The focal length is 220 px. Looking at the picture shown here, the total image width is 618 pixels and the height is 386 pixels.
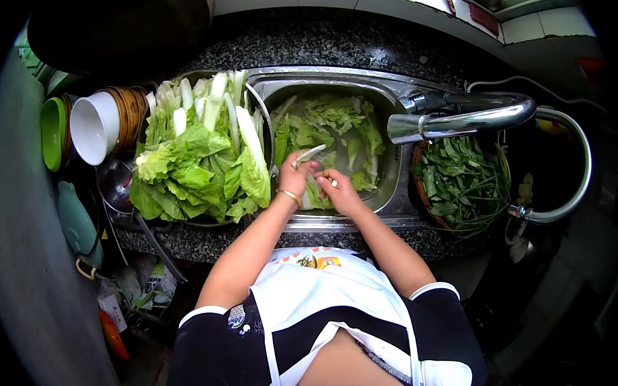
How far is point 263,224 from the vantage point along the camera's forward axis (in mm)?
391

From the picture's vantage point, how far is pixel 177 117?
0.993ft

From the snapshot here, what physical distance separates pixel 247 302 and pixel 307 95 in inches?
18.43

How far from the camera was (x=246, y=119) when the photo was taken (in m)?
0.338

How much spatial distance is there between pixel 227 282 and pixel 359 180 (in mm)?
424

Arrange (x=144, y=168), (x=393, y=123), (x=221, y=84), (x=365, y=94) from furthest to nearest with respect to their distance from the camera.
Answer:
(x=365, y=94) → (x=221, y=84) → (x=144, y=168) → (x=393, y=123)

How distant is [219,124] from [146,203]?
0.749 feet

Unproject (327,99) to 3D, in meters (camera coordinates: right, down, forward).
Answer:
(0.047, -0.233, 0.502)

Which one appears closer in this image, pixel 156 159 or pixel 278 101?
pixel 156 159

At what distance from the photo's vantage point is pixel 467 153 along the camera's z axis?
396 mm

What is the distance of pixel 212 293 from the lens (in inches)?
11.48

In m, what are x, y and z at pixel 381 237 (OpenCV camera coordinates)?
(0.140, 0.086, 0.395)

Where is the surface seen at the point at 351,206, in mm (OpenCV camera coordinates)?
(85, 28, 428)

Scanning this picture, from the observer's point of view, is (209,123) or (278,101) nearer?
(209,123)

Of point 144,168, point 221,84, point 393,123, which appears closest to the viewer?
point 393,123

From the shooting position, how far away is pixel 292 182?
1.394ft

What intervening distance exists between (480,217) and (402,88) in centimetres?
37.4

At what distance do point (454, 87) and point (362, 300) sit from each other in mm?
512

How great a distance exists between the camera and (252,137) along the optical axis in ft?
1.122

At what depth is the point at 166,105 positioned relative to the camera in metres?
0.305

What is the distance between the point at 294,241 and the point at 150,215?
0.338 meters

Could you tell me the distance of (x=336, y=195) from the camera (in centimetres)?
43.7

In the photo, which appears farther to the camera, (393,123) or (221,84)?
(221,84)
